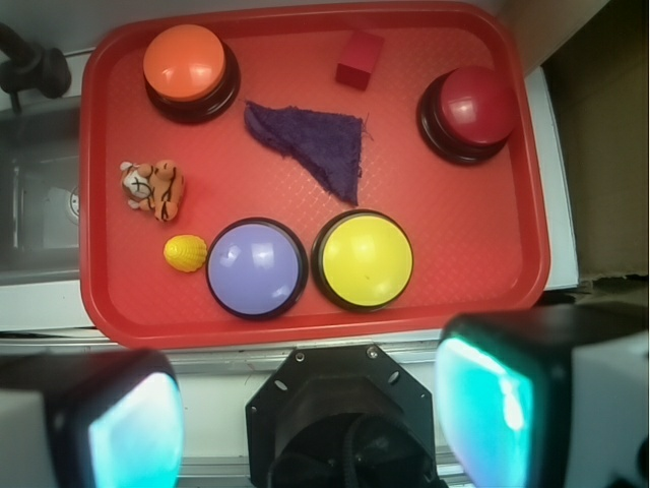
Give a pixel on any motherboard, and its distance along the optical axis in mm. I'd need a view that shows the motherboard, and this one doesn't.
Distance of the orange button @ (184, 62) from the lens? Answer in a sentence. The picture puts the orange button @ (184, 62) at a depth of 272 mm.
